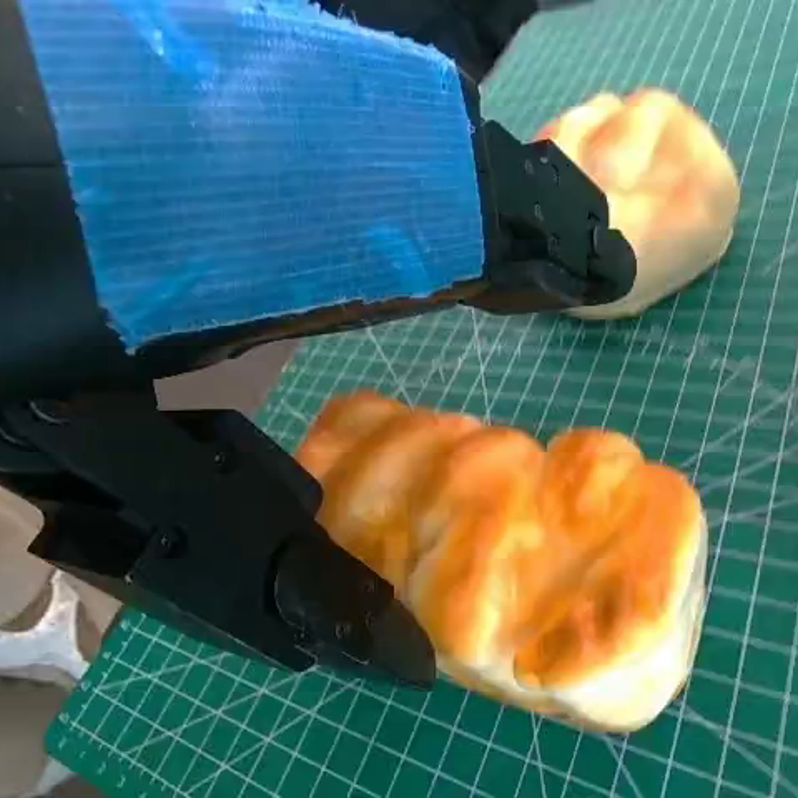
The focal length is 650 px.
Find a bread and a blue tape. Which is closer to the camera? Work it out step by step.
Bread: at (649, 150), depth ≈ 19.5 cm
Blue tape: at (268, 157), depth ≈ 6.1 cm
Comparison: 6.1 < 19.5
Answer: blue tape
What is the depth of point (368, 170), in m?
0.069
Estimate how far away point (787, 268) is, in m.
0.206
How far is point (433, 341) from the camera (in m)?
0.244
